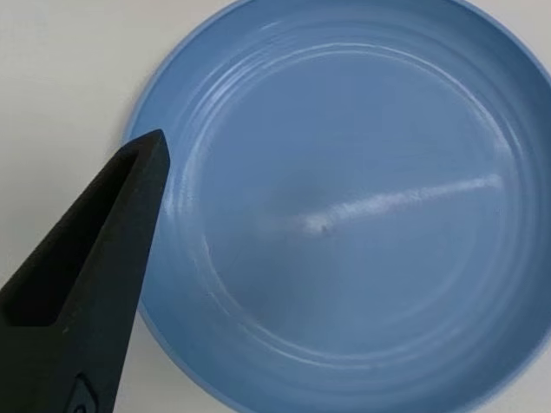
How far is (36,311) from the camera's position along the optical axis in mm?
86

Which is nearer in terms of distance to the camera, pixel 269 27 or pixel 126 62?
pixel 269 27

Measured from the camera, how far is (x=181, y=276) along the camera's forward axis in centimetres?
25.1

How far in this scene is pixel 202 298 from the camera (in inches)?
9.85

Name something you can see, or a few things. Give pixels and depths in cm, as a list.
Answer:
- blue plate [360,202]: 25.3 cm

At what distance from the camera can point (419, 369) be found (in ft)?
0.76

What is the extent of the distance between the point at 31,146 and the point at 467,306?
219 mm

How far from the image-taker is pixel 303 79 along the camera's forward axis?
265mm

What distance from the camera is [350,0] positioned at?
25.9 cm

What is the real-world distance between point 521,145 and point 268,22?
13.1 cm

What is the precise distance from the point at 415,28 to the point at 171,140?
126mm

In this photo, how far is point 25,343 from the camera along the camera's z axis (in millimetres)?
76

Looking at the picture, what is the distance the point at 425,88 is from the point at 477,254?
0.267 feet

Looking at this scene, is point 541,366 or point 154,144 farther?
point 541,366

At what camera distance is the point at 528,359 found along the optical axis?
0.21m

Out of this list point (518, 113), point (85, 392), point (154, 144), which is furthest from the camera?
point (518, 113)

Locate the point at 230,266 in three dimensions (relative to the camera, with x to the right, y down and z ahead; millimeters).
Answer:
(-19, 26, 254)

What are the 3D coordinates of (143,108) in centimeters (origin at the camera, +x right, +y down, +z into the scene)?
(-5.7, -4.3, 25.0)
